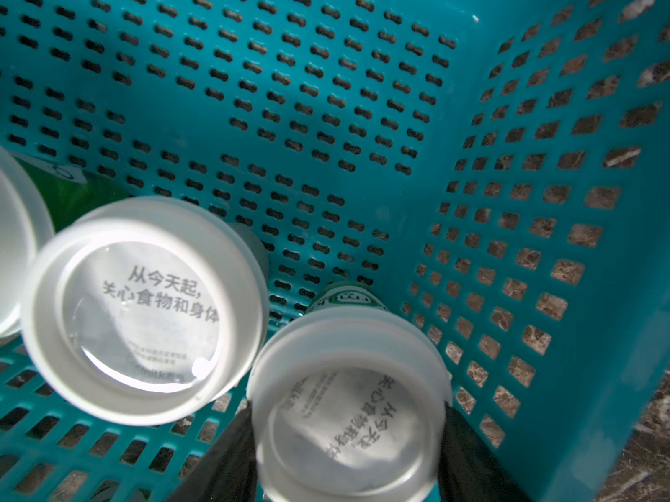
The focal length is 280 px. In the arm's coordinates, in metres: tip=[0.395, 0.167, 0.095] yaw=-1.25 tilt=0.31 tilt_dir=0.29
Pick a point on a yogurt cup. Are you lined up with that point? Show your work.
Yogurt cup: pixel (349, 388)
Spot straight below the gripper: (345, 418)
Error right in the image ~ 0.001 m
Error up in the image ~ 0.012 m
Image right, in the arm's axes = (cos(yaw), sin(yaw)) = (cos(-1.25), sin(-1.25)) = (0.315, -0.949)
Image up, in the arm's axes = (-sin(yaw), cos(yaw)) = (0.949, 0.315)
Move = error right * image right + error up * image up = 0.001 * (0.315, -0.949) + 0.012 * (0.949, 0.315) = (0.012, 0.003) m
Goal = tip + move = (0.395, 0.167) + (0.012, 0.003) = (0.407, 0.170) m
Length of the move = sqrt(0.012**2 + 0.003**2) = 0.012 m
Lined up (within 0.02 m)? 0.012 < 0.02, so yes
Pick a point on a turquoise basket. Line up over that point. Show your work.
Turquoise basket: pixel (494, 159)
Spot straight below the gripper: (345, 418)
Error right in the image ~ 0.062 m
Error up in the image ~ 0.086 m
Image right, in the arm's axes = (cos(yaw), sin(yaw)) = (cos(-1.25), sin(-1.25)) = (0.315, -0.949)
Image up, in the arm's axes = (-sin(yaw), cos(yaw)) = (0.949, 0.315)
Move = error right * image right + error up * image up = 0.062 * (0.315, -0.949) + 0.086 * (0.949, 0.315) = (0.101, -0.032) m
Goal = tip + move = (0.395, 0.167) + (0.101, -0.032) = (0.496, 0.135) m
Length of the move = sqrt(0.101**2 + (-0.032)**2) = 0.106 m
Lined up before moving (within 0.02 m)? 0.106 >= 0.02, so no
